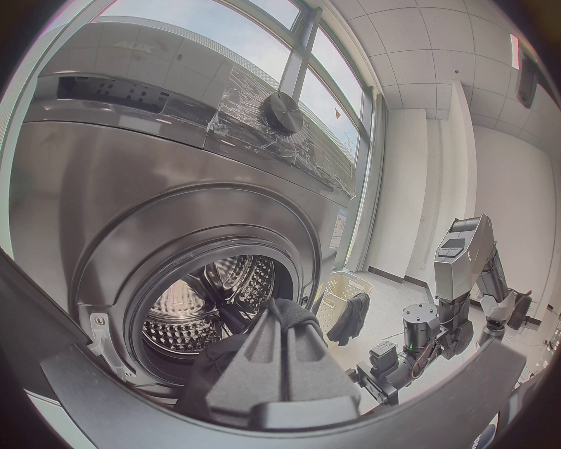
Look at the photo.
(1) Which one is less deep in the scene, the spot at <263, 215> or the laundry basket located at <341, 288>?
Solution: The spot at <263, 215>.
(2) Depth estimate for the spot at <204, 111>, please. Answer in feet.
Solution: 0.4 feet.
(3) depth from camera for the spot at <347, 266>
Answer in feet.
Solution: 6.6 feet.
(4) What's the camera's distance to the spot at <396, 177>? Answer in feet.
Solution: 6.0 feet.
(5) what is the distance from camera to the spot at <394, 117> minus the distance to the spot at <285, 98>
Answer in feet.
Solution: 5.3 feet.
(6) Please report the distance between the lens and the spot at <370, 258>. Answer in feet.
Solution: 6.7 feet.
